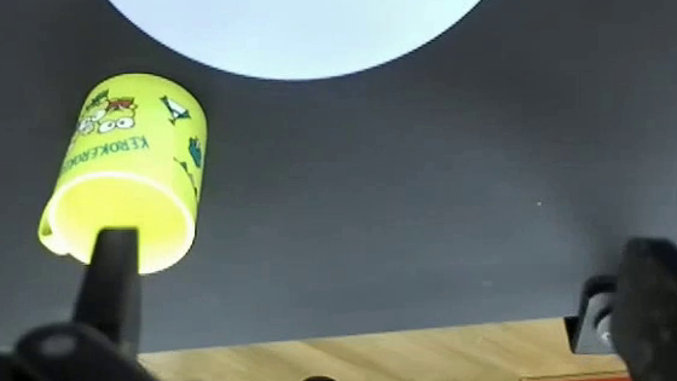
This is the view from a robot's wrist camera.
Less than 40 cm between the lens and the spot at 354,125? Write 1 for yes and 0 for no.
0

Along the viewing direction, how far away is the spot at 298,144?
Roughly 59.5 cm from the viewpoint.

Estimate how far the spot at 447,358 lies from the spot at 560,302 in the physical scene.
approx 130.8 cm

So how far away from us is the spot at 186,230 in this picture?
51.5 cm from the camera.

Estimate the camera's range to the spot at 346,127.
About 58.6 cm.

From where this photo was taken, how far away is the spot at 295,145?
59.7 cm, roughly.

